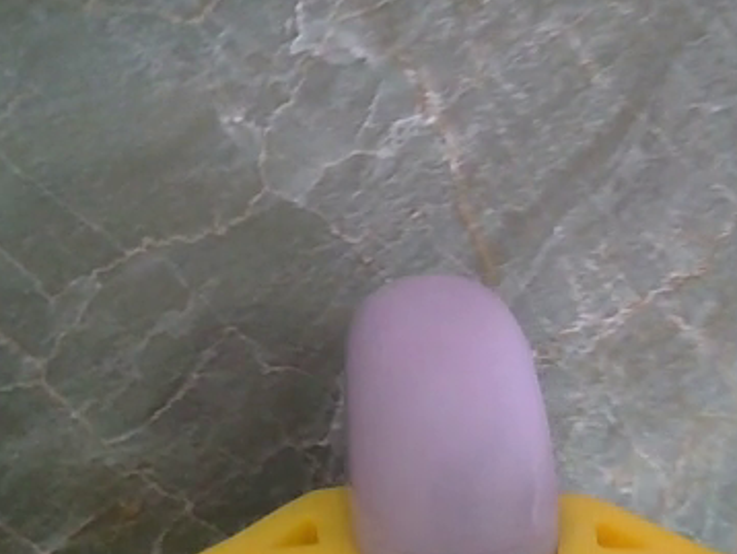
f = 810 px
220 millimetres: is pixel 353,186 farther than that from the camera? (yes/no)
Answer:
No.
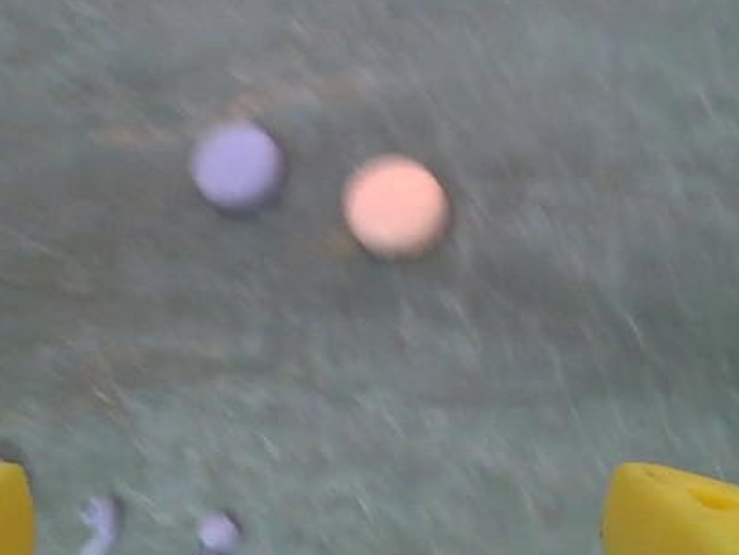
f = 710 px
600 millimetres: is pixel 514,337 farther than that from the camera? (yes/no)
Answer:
No.
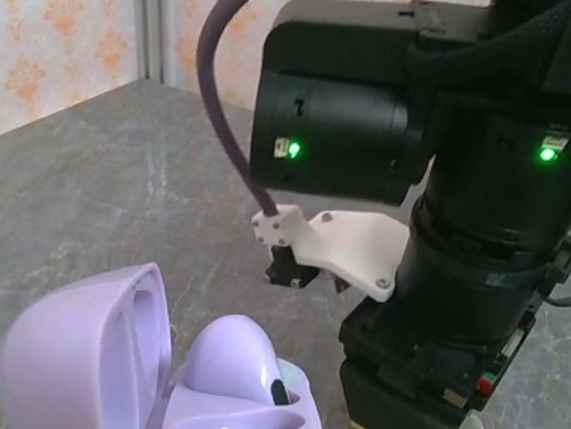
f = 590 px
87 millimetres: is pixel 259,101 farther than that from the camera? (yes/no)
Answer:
Yes.
